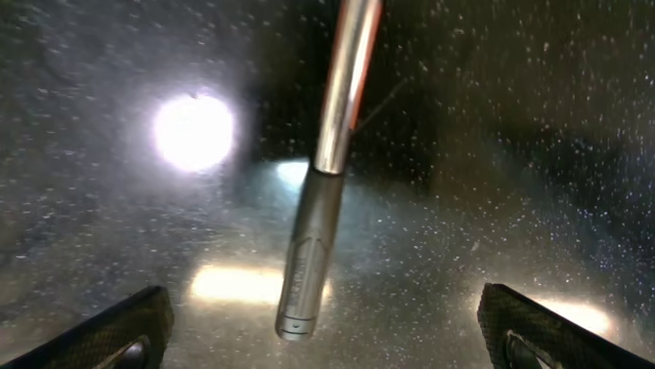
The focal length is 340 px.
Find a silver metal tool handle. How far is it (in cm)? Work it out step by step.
Position in the image: (311, 205)
Endpoints: (310, 165), (344, 172)
Apparent size = √((344 − 310)² + (172 − 165)²) = 35 px
Real size ≈ 1.2 cm
Depth = focal length × real size ÷ apparent size = 340 × 1.2 ÷ 35 = 11.7 cm
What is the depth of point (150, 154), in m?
0.118
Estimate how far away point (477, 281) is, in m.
0.138
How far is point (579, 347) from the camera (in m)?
0.064
